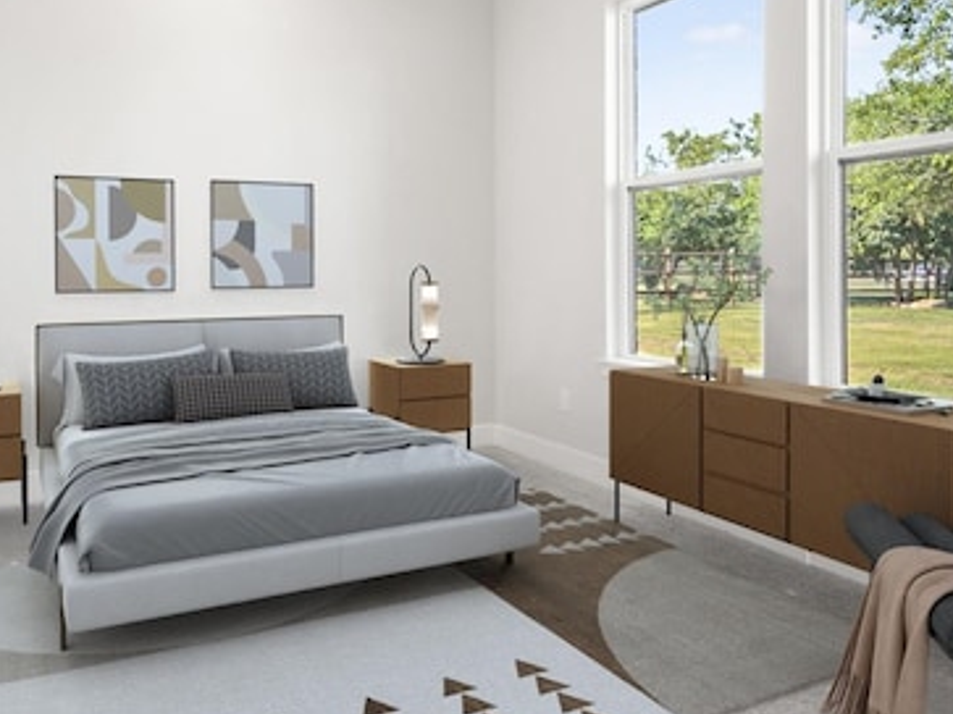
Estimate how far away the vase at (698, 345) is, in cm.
364.3
